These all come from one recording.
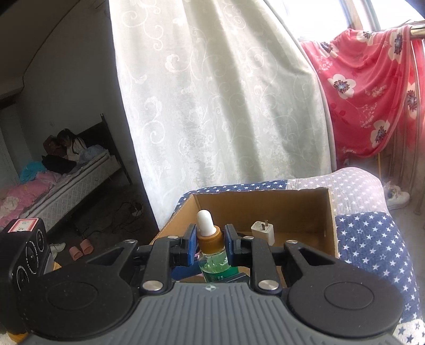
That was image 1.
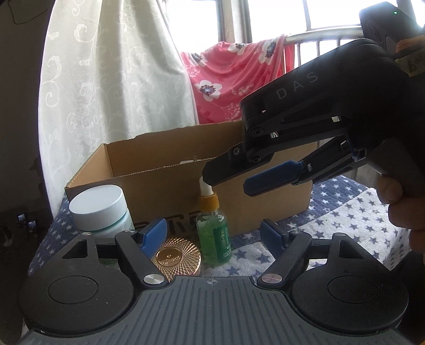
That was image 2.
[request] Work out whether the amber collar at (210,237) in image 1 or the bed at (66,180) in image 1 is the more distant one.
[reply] the bed
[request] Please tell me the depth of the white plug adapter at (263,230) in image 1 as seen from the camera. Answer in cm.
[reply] 36.5 cm
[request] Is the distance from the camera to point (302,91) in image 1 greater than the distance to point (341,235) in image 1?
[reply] yes
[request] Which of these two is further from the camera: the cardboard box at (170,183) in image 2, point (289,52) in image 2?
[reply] point (289,52) in image 2
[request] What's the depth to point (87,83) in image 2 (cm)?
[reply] 47.4 cm
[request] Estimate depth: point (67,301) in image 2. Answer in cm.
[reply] 4.0 cm
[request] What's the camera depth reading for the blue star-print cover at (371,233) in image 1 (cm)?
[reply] 29.6 cm
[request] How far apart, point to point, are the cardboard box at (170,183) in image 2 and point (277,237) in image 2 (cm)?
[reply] 10.9 cm
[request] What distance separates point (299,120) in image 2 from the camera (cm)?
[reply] 8.6 cm
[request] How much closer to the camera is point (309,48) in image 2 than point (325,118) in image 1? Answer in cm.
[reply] 13.3 cm
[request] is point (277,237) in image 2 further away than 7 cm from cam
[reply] yes
